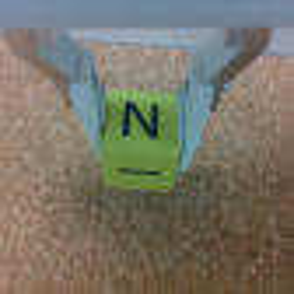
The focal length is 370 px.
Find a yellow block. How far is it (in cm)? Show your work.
Pixel: (141, 141)
Edge pixels: (103, 141), (176, 141)
Apparent size = 176 − 103 = 73 px
Real size ≈ 3.4 cm
Depth = focal length × real size ÷ apparent size = 370 × 3.4 ÷ 73 = 17.2 cm
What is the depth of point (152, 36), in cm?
30.4
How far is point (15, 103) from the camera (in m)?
0.27
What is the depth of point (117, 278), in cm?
19.1
